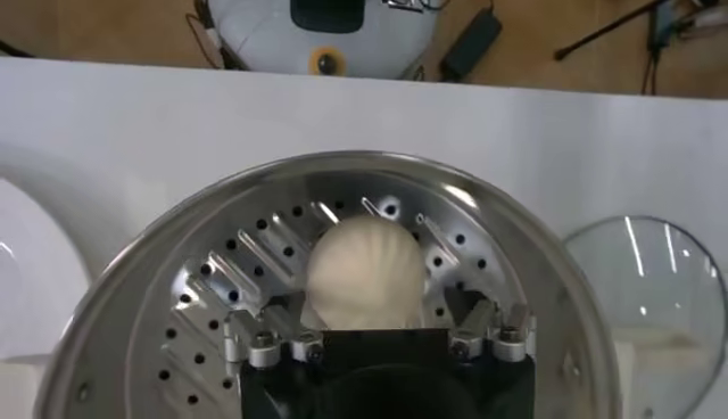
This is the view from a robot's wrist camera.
range delta pixel (519,148) minus pixel (587,309): 8.7 inches.
the baozi at (366,273) z-depth: 8.2 inches.
measured depth of pixel (639,136): 17.7 inches.
camera range to pixel (365,386): 5.1 inches.
real distance the baozi at (366,273) to pixel (655,89): 61.3 inches.
